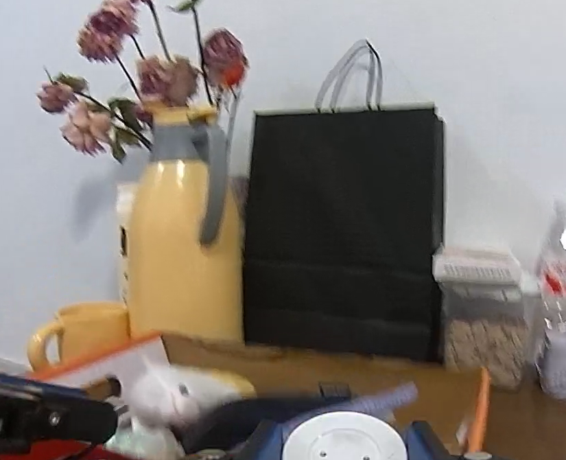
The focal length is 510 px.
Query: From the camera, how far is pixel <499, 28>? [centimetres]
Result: The camera is separated from pixel <499, 28> by 63.7 centimetres.
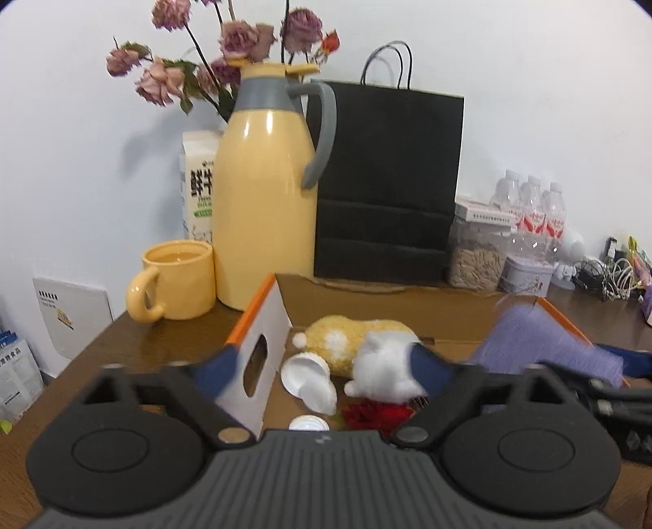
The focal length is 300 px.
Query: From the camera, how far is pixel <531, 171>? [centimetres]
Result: The camera is separated from pixel <531, 171> by 52.7 centimetres.
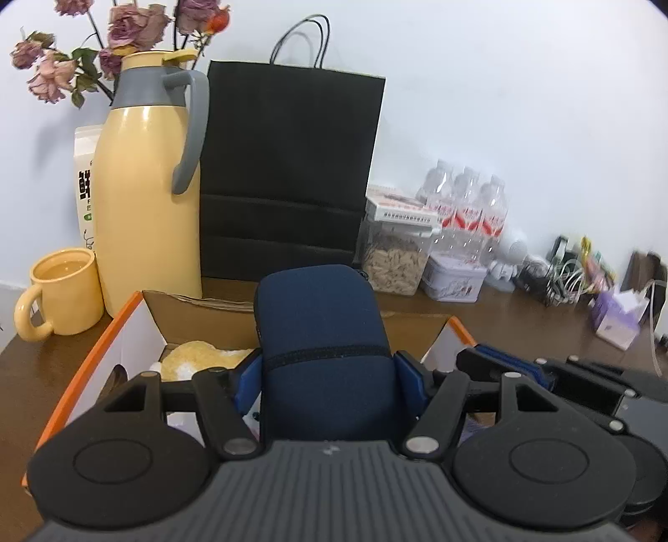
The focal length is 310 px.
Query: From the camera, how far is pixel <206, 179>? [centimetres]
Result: The camera is separated from pixel <206, 179> by 40.5 centimetres.
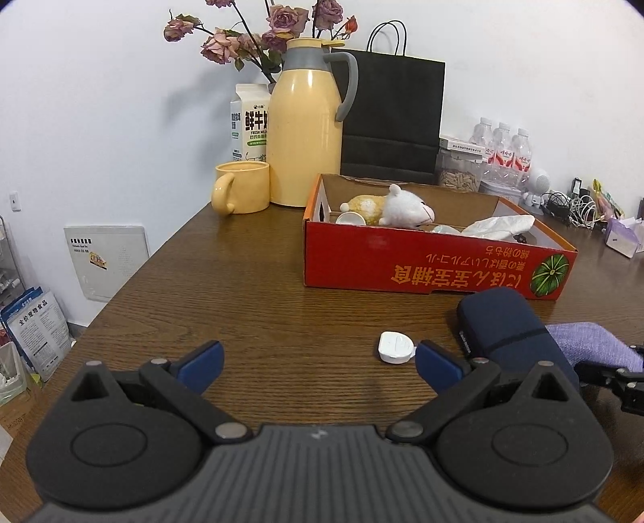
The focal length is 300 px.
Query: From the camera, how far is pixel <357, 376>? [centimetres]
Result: The camera is separated from pixel <357, 376> by 20.6 centimetres.
